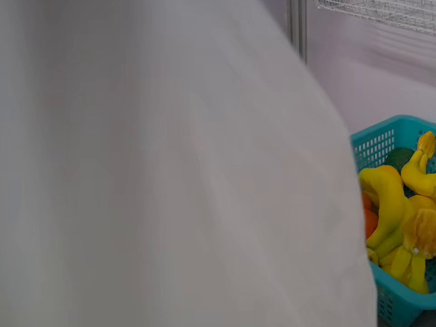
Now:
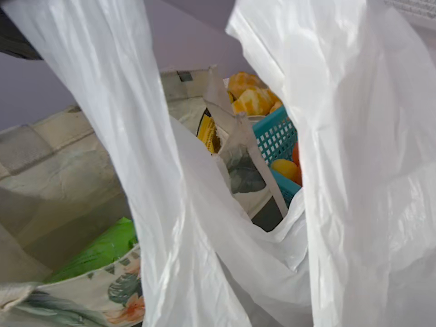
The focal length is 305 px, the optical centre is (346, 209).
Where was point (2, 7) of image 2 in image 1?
out of view
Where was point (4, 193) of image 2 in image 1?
out of view
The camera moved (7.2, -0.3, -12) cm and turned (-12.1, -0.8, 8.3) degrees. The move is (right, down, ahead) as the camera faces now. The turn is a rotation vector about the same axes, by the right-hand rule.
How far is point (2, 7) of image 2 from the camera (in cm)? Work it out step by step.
Same point in image 1: out of view, so can't triangulate
Depth by eye ≈ 12.3 cm
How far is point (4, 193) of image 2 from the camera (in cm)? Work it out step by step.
Same point in image 1: out of view, so can't triangulate
Depth by eye ≈ 29.4 cm
